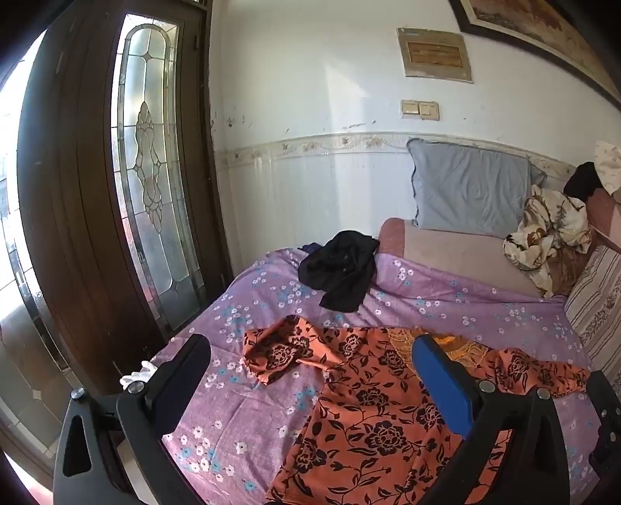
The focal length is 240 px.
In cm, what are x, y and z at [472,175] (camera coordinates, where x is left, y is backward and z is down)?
(-62.3, -70.7, -35.1)

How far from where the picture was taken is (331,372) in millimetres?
476

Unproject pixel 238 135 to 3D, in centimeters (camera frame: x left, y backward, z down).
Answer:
(37.2, -107.3, -68.7)

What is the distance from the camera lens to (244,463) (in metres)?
0.294

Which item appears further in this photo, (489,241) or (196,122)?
(196,122)

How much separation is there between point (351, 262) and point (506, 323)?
1.966 ft

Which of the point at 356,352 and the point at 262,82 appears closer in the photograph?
the point at 356,352

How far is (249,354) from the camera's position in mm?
510

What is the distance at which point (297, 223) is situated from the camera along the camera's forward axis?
1175 mm

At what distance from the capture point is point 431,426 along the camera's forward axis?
30.8cm

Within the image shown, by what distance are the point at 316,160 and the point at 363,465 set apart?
1087mm

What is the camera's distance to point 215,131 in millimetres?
1041

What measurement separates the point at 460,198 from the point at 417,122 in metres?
0.361

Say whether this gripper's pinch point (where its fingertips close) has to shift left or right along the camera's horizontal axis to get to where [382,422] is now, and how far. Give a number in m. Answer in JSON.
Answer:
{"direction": "right", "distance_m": 0.131}

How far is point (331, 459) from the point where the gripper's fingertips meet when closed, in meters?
0.325

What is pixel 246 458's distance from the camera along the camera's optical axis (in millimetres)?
305

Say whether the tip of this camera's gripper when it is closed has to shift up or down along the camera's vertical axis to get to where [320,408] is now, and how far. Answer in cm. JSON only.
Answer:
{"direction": "down", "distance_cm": 22.9}

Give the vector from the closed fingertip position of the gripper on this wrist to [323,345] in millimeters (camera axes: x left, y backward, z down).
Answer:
(-33, -411, 149)

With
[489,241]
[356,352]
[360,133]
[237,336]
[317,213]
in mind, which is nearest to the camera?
[356,352]

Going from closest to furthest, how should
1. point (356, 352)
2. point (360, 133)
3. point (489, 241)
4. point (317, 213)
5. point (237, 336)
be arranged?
point (356, 352) → point (237, 336) → point (489, 241) → point (360, 133) → point (317, 213)

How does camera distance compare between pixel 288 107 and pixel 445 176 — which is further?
pixel 288 107

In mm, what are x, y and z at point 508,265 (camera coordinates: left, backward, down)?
(-708, -630, -6)

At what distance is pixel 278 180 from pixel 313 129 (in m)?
0.305

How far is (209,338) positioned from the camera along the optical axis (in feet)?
2.002

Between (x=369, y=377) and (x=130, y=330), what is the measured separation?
87.3cm

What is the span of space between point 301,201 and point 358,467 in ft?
3.478

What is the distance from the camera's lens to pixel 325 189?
105.0 cm
